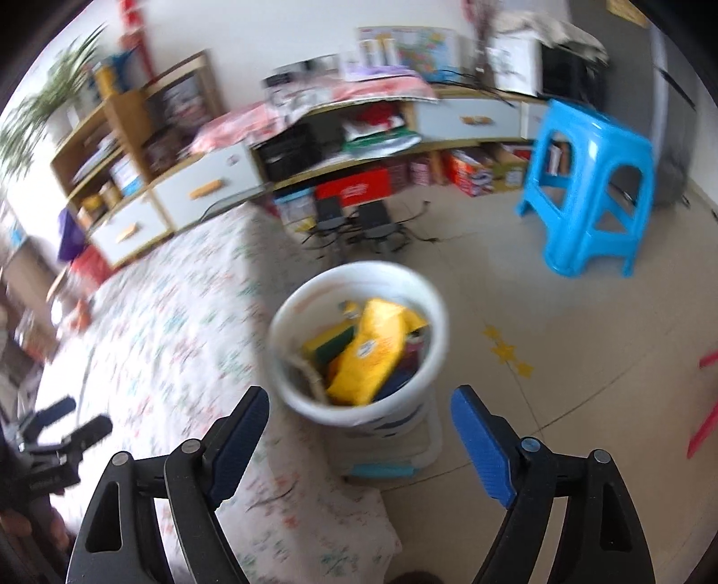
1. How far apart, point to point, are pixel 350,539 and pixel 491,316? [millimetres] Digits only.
563
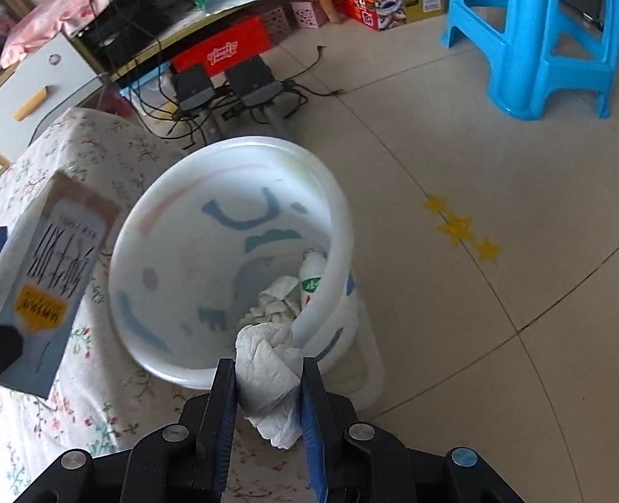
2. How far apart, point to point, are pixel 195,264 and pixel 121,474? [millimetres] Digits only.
283
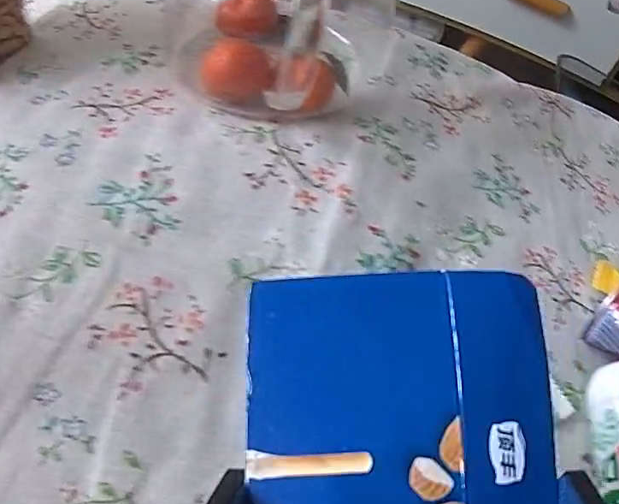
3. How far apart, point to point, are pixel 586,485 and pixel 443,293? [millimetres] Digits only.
53
